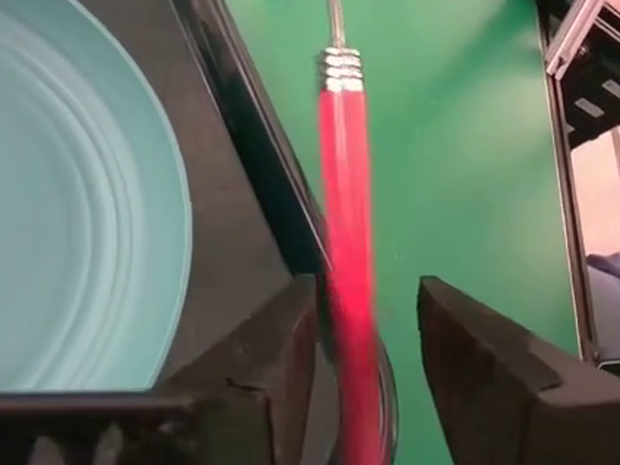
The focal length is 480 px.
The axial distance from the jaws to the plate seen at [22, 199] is 8.3 cm.
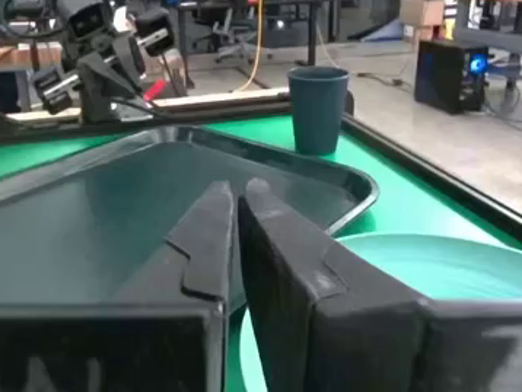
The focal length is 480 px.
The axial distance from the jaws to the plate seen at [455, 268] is 20.8 cm.
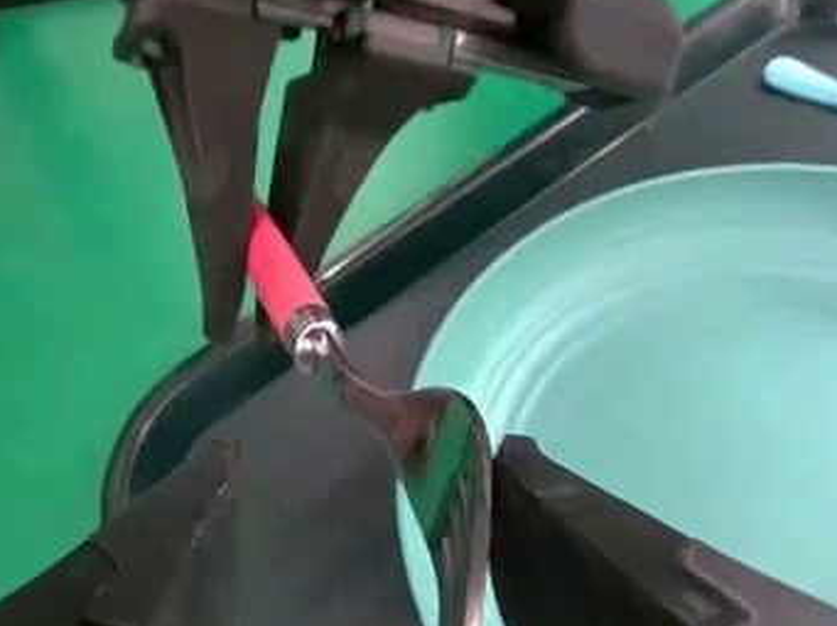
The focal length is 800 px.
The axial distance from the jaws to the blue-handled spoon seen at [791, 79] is 32.5 cm.
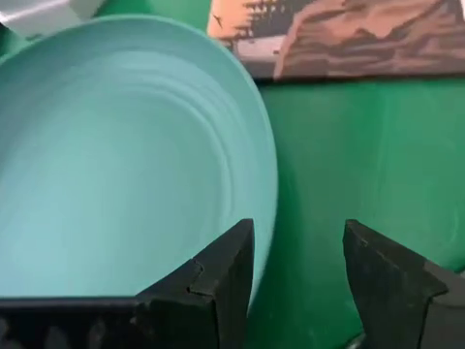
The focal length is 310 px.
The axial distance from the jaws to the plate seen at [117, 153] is 10.5 cm.
